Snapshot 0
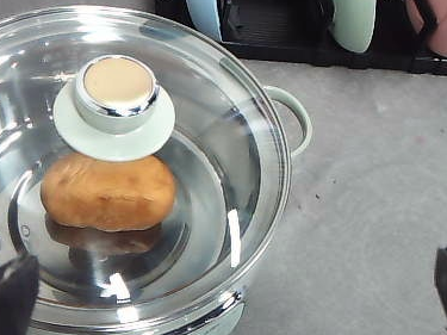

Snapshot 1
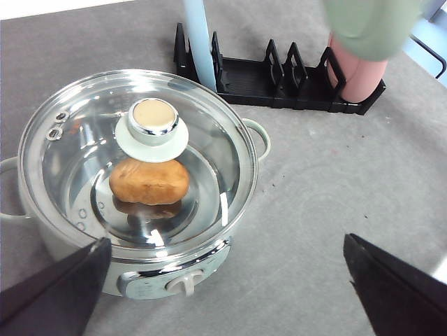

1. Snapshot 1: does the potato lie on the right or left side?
left
